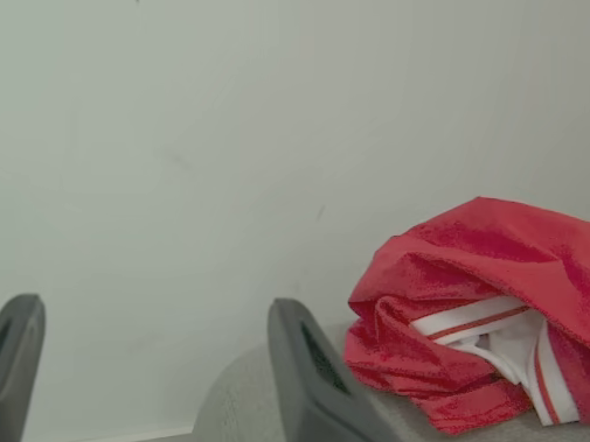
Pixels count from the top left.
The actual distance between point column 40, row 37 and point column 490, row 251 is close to 44.2 cm.
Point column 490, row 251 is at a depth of 37.4 cm.
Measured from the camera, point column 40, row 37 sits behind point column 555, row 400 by 22.3 cm.
